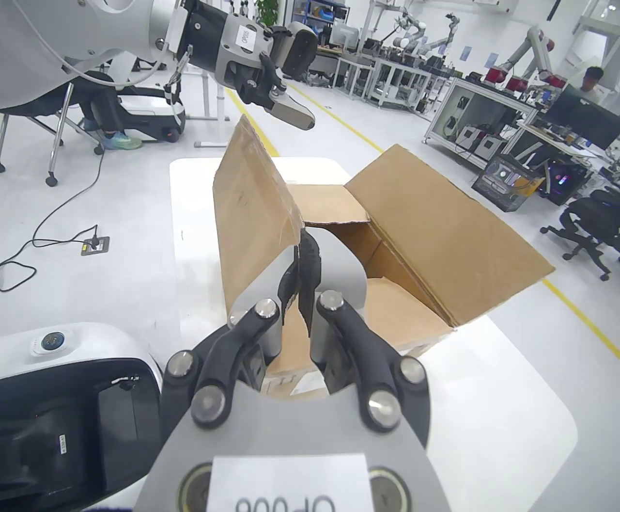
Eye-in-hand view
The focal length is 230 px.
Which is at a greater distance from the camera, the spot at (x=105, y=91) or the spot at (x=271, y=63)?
The spot at (x=105, y=91) is more distant.
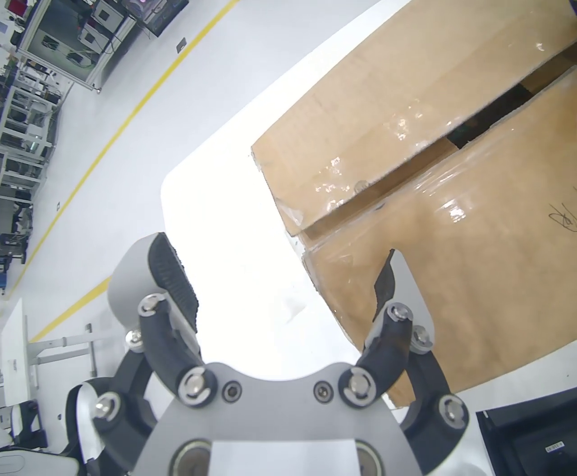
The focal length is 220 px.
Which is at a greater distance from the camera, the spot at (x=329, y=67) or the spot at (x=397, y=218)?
The spot at (x=329, y=67) is more distant.
